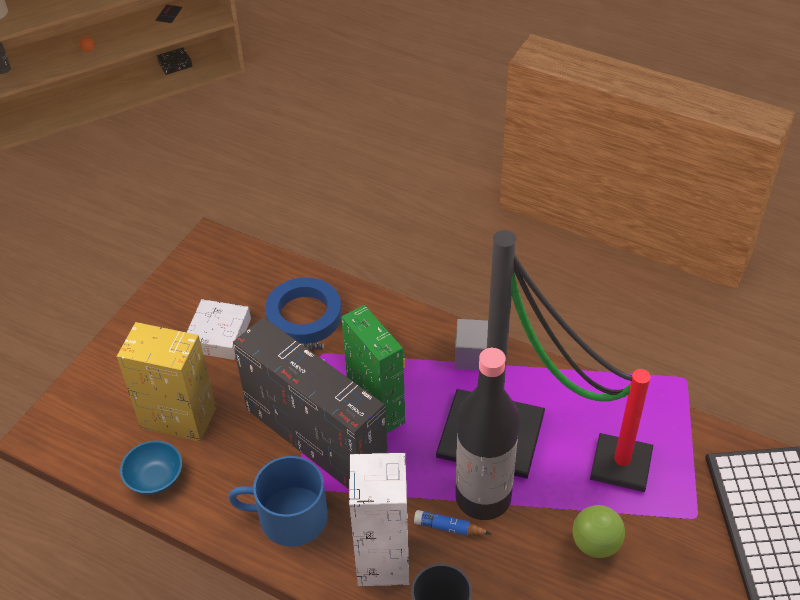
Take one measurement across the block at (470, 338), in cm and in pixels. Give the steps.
Real size ≈ 7.2 cm
Endpoints: (469, 369), (472, 320)
Size in the image = √((472 − 469)² + (369 − 320)²) = 49 px
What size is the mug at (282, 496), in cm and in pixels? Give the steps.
Real size ≈ 11.4 cm
Endpoints: (262, 469), (314, 538)
Size in the image = √((314 − 262)² + (538 − 469)²) = 86 px
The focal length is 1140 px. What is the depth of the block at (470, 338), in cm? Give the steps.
Depth = focal length × real size / size in the image = 1140 × 7.2 / 49 = 167.5 cm
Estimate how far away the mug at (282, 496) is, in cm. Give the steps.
Depth = focal length × real size / size in the image = 1140 × 11.4 / 86 = 151.1 cm
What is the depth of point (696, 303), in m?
2.894
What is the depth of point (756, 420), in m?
2.656
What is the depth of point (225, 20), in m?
3.415
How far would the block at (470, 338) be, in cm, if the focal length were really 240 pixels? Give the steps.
Depth = focal length × real size / size in the image = 240 × 7.2 / 49 = 35.3 cm
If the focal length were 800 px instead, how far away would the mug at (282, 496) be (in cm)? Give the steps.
Depth = focal length × real size / size in the image = 800 × 11.4 / 86 = 106.0 cm
